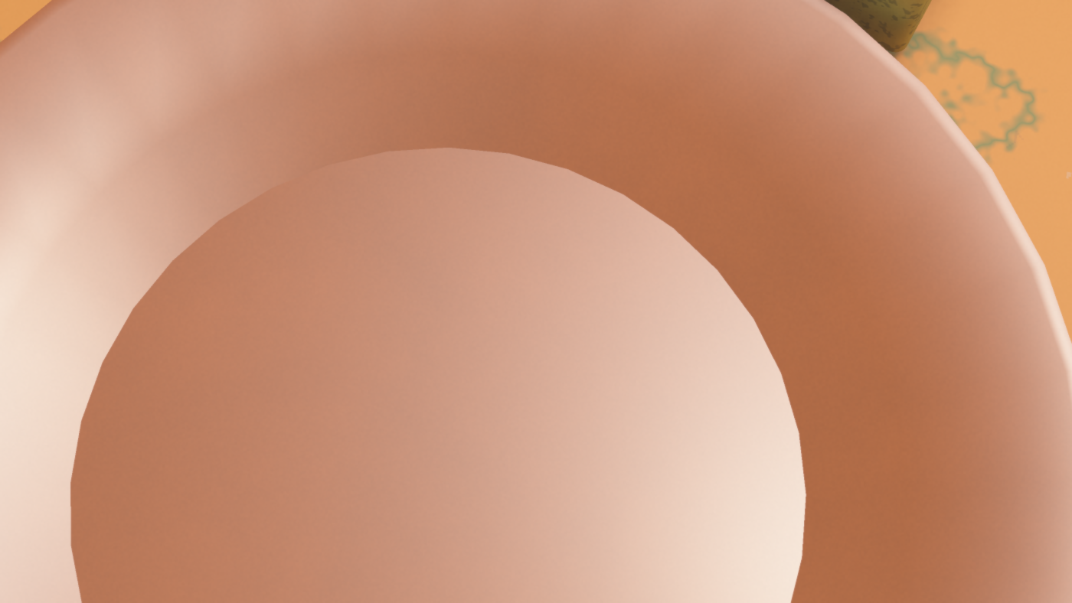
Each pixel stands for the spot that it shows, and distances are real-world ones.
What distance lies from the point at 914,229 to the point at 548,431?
3.27 inches

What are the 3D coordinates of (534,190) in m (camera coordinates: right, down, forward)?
(0.000, -0.023, 0.442)

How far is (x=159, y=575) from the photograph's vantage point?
417 mm

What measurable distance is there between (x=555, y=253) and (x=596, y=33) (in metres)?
0.047

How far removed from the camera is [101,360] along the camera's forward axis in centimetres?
43.0

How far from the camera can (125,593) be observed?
416 millimetres

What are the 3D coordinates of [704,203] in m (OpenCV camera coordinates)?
(0.034, -0.020, 0.439)

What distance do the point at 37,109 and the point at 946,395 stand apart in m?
0.190

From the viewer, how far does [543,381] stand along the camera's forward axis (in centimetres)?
43.0

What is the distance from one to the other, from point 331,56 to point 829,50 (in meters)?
0.102

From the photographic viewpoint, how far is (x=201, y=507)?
421 millimetres

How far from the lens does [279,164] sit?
44.2 cm

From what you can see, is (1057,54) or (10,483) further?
(1057,54)

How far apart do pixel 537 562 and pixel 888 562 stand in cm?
6.8

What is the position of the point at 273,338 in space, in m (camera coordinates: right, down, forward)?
(-0.053, 0.007, 0.432)

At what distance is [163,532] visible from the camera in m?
0.419

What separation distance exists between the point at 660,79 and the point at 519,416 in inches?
2.98

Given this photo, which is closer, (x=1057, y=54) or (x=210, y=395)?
(x=210, y=395)

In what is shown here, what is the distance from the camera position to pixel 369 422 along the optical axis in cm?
42.7

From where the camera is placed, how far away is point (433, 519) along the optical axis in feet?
1.380
